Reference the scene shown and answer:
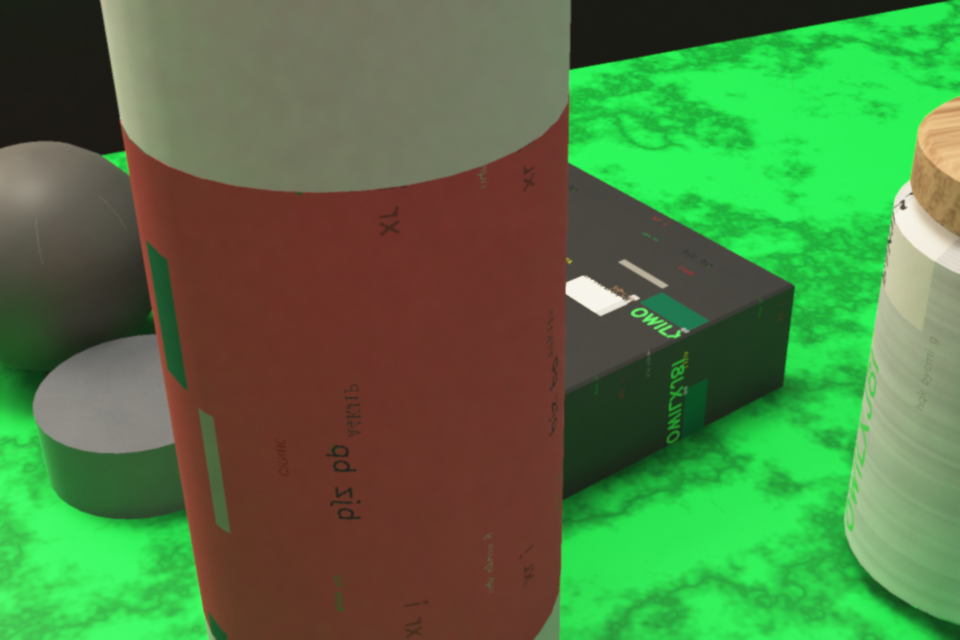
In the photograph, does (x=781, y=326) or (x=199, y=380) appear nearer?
(x=199, y=380)

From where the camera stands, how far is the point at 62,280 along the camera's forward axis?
1.303 feet

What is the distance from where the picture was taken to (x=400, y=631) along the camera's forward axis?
26.1 cm

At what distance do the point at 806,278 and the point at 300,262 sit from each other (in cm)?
29.2

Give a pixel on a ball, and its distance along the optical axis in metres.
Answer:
(66, 255), 0.397 metres

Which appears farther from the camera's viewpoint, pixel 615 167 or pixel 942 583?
pixel 615 167

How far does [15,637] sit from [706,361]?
19.3 centimetres

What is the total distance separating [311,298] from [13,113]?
0.527 meters

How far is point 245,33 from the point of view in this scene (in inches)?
7.83

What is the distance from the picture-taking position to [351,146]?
8.16 inches

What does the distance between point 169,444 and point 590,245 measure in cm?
13.7

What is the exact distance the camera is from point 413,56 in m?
0.202

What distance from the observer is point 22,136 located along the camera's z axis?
706 millimetres

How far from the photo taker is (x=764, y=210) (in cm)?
51.6

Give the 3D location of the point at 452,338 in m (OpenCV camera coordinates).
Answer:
(-0.004, 0.003, 0.230)

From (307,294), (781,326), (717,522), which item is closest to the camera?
(307,294)

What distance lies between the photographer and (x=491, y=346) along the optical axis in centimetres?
23.6

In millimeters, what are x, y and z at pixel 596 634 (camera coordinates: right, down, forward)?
(28, 75, 340)
